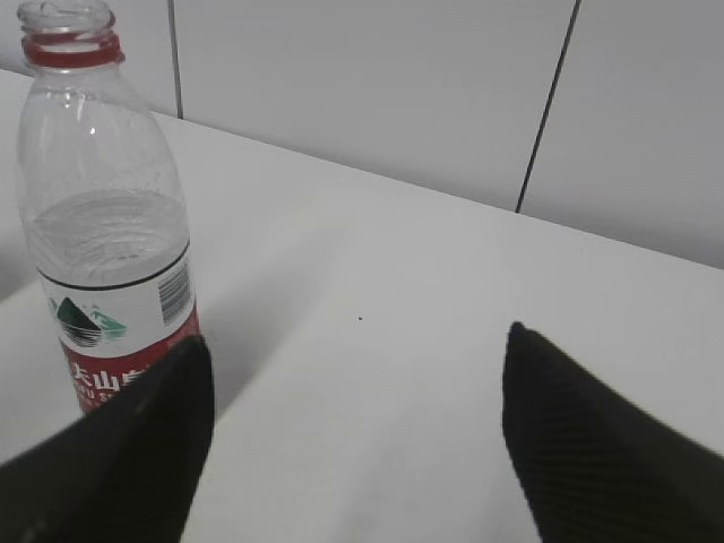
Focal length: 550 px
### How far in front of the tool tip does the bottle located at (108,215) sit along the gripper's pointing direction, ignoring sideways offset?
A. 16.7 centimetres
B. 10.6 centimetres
B

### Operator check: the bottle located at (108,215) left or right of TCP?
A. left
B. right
A

